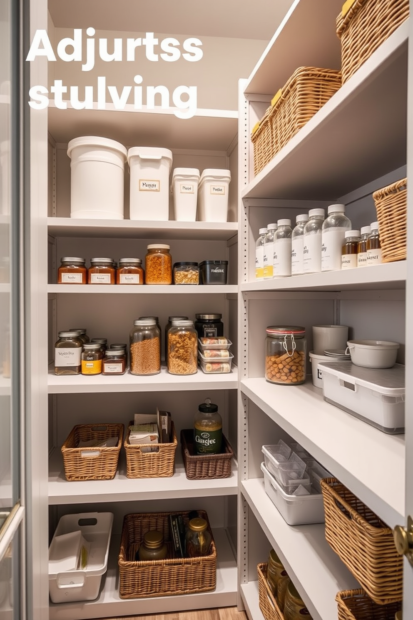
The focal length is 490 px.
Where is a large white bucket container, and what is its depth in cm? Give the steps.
Pixel: (96, 178)
Edge pixels: (95, 136), (98, 219)
Size in pixels = √((98 − 95)² + (219 − 136)²) = 83 px
Physical size ≈ 28.5 cm
Depth = focal length × physical size ÷ size in pixels = 490 × 28.5 ÷ 83 = 168.3 cm
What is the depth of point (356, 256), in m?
1.15
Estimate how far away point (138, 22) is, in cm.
200.0
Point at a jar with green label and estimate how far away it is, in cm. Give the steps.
Pixel: (207, 429)
Edge pixels: (207, 398), (207, 453)
Size in pixels = 453 − 398 = 55 px
Physical size ≈ 20.3 cm
Depth = focal length × physical size ÷ size in pixels = 490 × 20.3 ÷ 55 = 180.9 cm
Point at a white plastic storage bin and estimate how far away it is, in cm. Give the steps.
Pixel: (95, 560)
Edge pixels: (67, 602), (95, 512)
Size in pixels = √((95 − 67)² + (602 − 512)²) = 94 px
Physical size ≈ 32.8 cm
Depth = focal length × physical size ÷ size in pixels = 490 × 32.8 ÷ 94 = 171.0 cm
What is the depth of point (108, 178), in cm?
169.8
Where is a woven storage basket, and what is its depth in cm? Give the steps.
Pixel: (363, 542)
Edge pixels: (324, 479), (396, 599)
Size in pixels = √((396 − 324)² + (599 − 479)²) = 140 px
Physical size ≈ 29.8 cm
Depth = focal length × physical size ÷ size in pixels = 490 × 29.8 ÷ 140 = 104.3 cm
